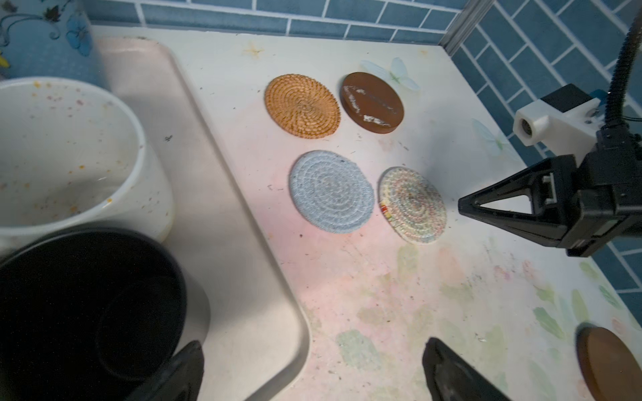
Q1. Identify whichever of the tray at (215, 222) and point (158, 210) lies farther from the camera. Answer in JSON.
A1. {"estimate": "tray at (215, 222)"}

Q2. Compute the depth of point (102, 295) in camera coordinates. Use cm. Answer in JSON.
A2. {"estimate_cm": 15.7}

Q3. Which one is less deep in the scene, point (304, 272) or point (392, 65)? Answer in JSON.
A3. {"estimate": "point (304, 272)"}

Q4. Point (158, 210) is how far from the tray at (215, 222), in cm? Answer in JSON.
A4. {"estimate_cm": 6.6}

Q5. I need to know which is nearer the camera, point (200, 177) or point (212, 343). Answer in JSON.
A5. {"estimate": "point (212, 343)"}

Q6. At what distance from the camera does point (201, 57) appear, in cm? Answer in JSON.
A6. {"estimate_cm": 29.6}

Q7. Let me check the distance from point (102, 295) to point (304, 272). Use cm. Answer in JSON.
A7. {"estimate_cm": 15.7}

